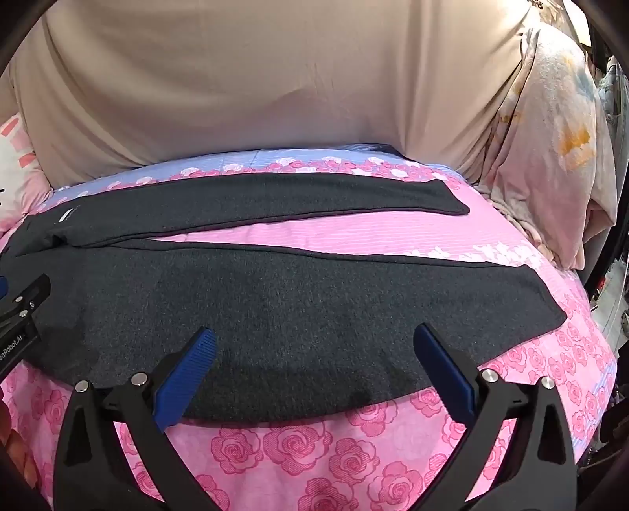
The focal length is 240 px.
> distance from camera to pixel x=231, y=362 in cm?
14.6
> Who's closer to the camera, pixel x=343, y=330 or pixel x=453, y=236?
pixel x=343, y=330
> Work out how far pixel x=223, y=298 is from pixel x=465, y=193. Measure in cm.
48.2
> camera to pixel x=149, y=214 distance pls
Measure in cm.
27.8
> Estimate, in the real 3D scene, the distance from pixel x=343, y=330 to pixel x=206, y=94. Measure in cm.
45.3
